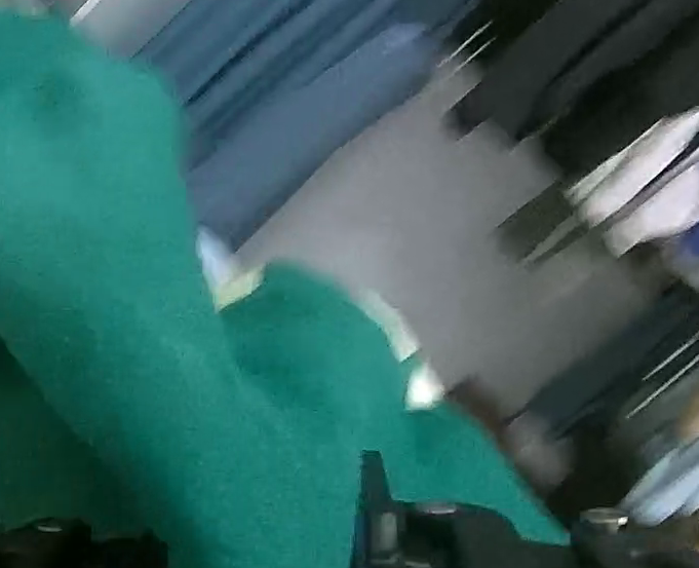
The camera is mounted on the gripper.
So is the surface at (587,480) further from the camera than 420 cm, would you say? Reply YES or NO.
NO
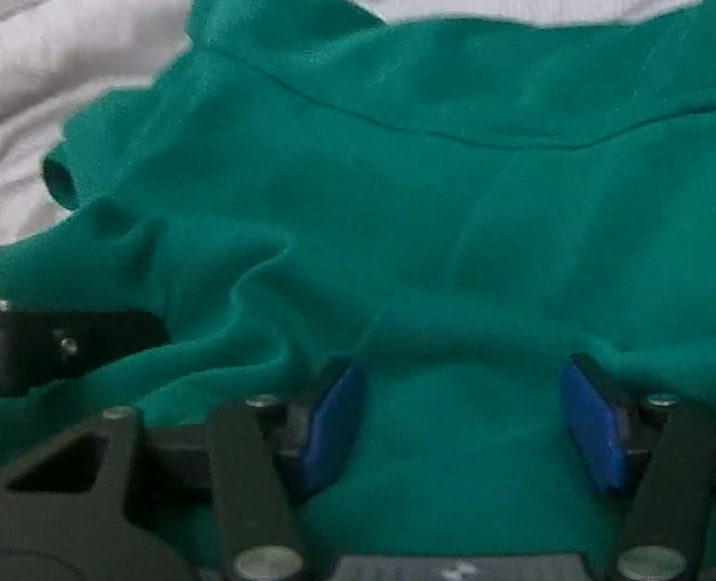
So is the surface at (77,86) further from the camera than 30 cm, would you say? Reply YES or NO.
YES
